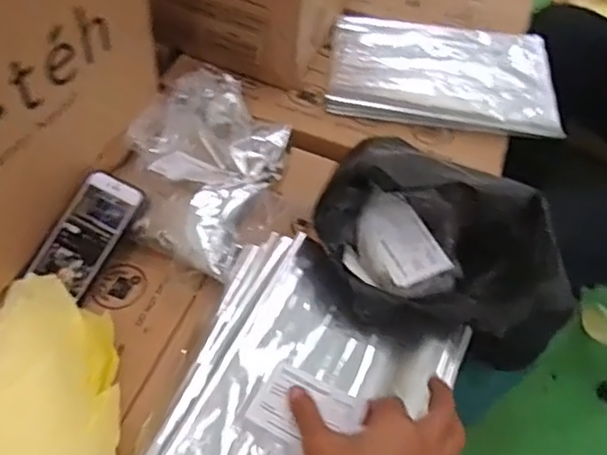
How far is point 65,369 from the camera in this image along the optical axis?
0.518 meters

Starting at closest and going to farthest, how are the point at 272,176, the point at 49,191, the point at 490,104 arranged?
the point at 49,191 → the point at 272,176 → the point at 490,104

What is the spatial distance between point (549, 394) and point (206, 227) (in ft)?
2.501

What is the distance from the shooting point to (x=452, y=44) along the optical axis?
851mm

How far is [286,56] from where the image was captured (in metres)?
0.742

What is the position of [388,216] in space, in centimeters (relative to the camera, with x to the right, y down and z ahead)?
(8.2, -1.1, 58.0)

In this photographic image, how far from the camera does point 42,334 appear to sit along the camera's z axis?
54.0 centimetres

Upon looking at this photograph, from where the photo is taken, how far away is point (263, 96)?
0.775 m

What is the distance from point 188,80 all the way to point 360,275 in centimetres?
33.0

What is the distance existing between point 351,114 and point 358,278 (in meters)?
0.297

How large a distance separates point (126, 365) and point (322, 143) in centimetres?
31.5

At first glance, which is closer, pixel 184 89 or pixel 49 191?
pixel 49 191

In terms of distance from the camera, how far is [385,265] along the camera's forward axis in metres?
0.558

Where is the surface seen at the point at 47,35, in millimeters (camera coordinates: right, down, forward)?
(-215, -162, 503)

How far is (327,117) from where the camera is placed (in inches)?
30.53

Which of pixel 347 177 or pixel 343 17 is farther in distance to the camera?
pixel 343 17

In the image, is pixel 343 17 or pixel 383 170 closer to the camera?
pixel 383 170

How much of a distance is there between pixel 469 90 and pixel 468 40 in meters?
0.104

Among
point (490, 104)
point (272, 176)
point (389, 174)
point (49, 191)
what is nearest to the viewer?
point (389, 174)

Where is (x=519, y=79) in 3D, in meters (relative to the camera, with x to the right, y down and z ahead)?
(0.291, -0.199, 0.809)

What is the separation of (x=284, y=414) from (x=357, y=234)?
0.183m

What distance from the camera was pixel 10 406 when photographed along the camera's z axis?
0.496 m

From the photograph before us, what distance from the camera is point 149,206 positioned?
1.983ft
